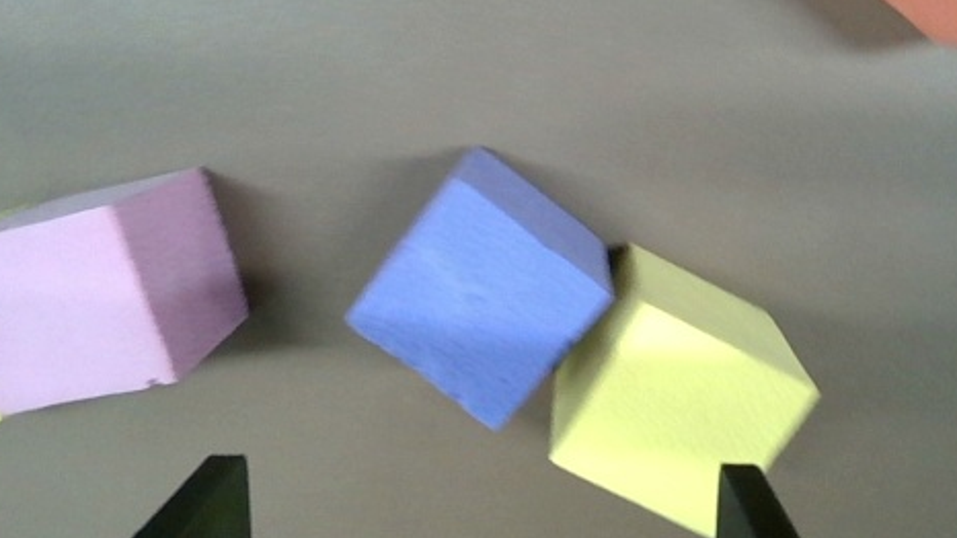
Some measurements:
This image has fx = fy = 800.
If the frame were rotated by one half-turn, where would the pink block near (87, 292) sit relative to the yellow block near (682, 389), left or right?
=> Right
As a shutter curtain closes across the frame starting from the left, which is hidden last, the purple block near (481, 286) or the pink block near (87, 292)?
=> The purple block
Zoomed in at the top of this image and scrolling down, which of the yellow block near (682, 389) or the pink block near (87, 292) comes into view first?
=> The pink block
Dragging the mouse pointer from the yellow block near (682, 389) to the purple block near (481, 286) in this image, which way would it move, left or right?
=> Left
